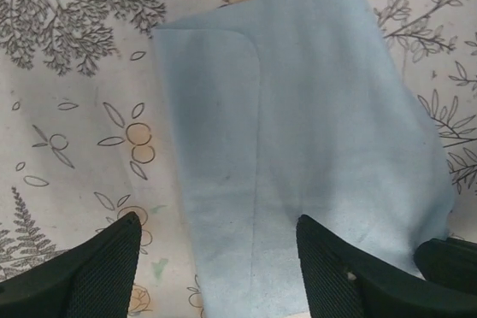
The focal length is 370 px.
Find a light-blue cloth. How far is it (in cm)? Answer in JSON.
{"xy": [304, 133], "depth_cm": 13.8}
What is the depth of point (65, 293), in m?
0.078
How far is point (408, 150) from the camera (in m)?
0.139
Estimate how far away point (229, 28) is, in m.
0.124
